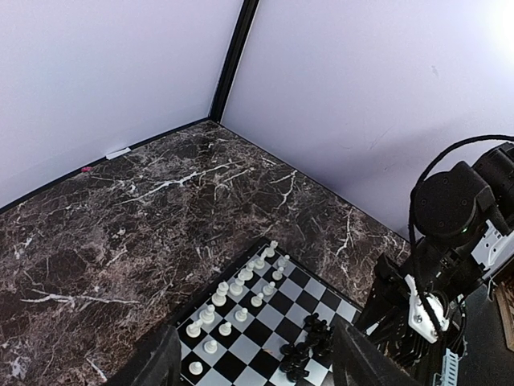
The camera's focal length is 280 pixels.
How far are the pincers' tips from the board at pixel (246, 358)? 10.1 in
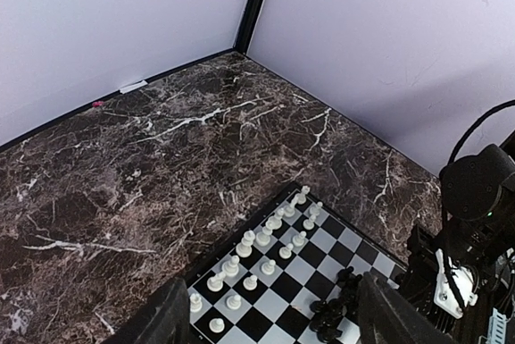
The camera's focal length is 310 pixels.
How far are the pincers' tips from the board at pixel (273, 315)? 10.1 in
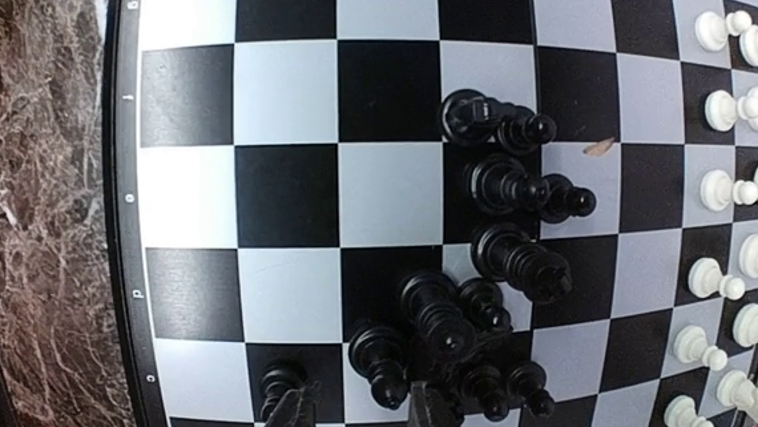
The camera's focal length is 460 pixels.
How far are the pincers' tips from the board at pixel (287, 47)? 4.0 in
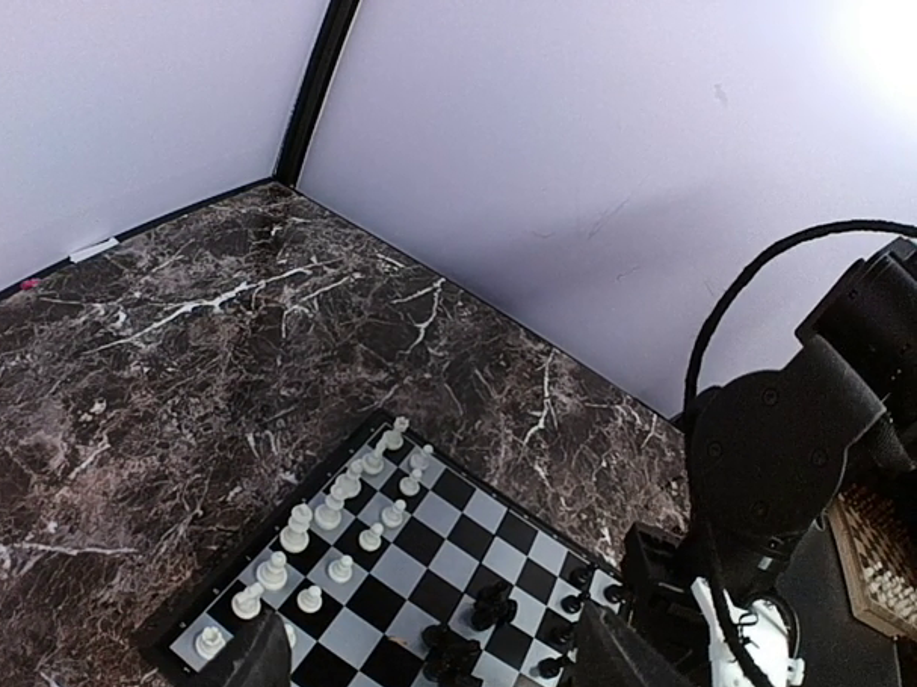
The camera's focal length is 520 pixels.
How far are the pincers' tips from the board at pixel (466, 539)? 11.9 in
